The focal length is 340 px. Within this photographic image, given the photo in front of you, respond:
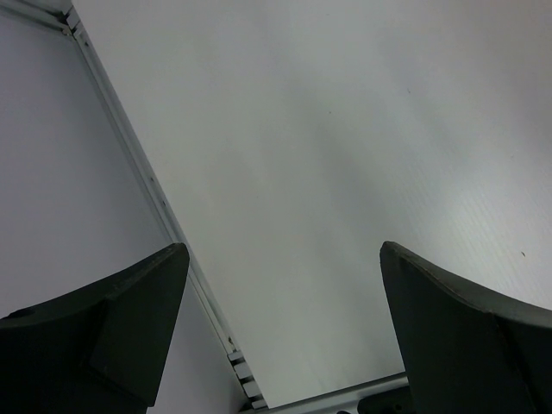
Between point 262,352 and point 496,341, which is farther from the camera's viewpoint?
point 262,352

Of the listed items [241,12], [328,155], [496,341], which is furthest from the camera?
[241,12]

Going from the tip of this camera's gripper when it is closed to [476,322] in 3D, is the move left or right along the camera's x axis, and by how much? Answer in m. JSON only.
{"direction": "right", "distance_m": 0.043}

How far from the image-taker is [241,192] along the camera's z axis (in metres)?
0.445

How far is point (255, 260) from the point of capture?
0.447 metres

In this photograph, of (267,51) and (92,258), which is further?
(92,258)

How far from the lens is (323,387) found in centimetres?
42.6

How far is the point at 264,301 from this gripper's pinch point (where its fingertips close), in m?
0.318

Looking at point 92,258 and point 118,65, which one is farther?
point 118,65

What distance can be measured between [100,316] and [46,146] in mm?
495

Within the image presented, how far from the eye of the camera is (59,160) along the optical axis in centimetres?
47.5

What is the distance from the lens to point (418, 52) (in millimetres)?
339

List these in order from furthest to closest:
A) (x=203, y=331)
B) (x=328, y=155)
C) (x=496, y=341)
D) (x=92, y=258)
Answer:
(x=203, y=331) > (x=92, y=258) > (x=328, y=155) > (x=496, y=341)

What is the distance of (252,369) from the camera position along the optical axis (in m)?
0.469

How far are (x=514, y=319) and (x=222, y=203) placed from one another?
414 mm

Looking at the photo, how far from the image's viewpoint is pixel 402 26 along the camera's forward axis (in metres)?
0.342

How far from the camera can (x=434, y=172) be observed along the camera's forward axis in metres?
0.346

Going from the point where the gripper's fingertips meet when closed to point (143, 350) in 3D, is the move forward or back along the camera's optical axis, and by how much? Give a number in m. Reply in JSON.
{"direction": "back", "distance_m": 0.046}

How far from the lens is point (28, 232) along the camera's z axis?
0.399 meters

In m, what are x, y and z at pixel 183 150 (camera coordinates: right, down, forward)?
(-0.138, -0.081, 0.477)

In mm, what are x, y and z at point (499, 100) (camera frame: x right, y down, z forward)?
(207, -101, 314)

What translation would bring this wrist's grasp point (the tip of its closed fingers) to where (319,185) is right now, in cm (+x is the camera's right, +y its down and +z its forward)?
(4.5, -4.5, 25.0)

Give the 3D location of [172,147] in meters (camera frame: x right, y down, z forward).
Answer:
(-0.155, -0.087, 0.484)

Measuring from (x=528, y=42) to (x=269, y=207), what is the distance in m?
0.308

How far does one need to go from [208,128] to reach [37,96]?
27.3 centimetres

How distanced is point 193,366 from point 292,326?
16.8 cm

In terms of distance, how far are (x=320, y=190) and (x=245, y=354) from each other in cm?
25.6
